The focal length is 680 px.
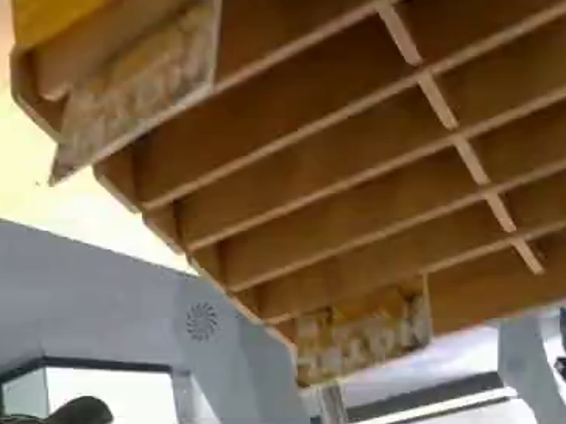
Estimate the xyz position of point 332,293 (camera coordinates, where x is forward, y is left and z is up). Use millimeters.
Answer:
(262, -18, -32)

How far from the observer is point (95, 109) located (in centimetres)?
17.6

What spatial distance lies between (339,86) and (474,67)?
0.129 feet

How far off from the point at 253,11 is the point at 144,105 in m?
0.049

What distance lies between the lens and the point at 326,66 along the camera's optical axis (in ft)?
0.676

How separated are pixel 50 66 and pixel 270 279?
121 mm

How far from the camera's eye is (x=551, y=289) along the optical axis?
0.828 ft

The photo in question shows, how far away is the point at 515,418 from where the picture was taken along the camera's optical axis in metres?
6.964

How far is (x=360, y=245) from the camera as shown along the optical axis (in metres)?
0.258

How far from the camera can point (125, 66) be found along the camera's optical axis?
180 millimetres

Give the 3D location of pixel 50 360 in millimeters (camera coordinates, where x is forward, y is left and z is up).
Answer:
(3269, 1185, -756)

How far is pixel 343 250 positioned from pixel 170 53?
11.9 cm

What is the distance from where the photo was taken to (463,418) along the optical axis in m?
7.214

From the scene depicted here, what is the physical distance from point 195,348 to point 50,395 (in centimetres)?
201.6

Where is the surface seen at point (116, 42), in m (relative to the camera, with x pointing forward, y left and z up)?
(0.186, 0.046, 0.047)

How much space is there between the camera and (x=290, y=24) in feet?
0.605

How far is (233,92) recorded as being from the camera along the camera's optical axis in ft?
0.723

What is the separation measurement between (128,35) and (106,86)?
16 millimetres
